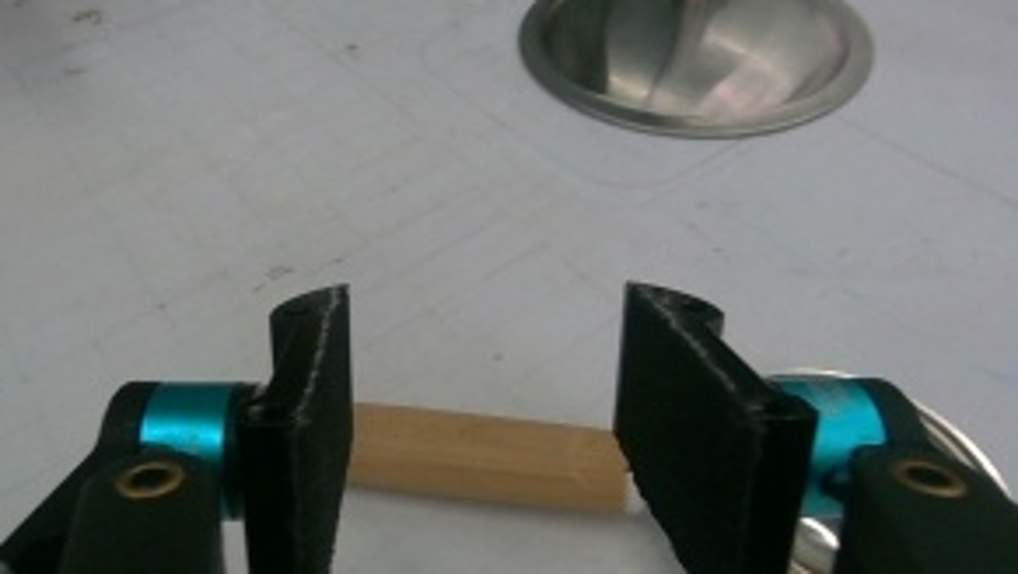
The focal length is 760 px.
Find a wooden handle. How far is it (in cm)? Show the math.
Position in the image: (439, 453)
Edges: (486, 497), (494, 417)
Span in the image = sqrt((494 - 486)^2 + (497 - 417)^2) = 80 px
True span ≈ 2.0 cm
Depth = focal length * true span / span in the image = 760 * 2.0 / 80 = 19.0 cm
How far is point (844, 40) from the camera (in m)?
0.317
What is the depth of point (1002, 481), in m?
0.189
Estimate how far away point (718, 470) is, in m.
0.078
